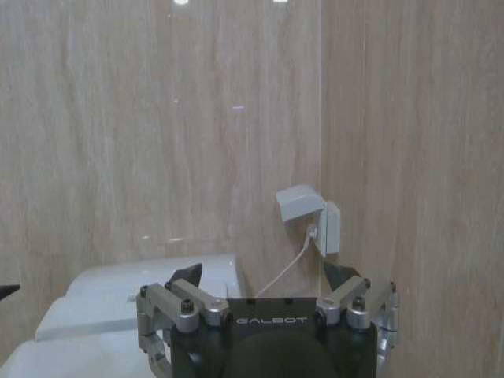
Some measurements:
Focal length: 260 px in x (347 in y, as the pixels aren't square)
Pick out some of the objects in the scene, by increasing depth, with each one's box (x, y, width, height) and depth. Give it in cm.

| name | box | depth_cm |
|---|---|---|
| white toilet | [0, 254, 243, 124] | 49.2 |
| white electrical outlet box | [276, 185, 65, 72] | 64.1 |
| white power cord | [255, 224, 62, 74] | 68.6 |

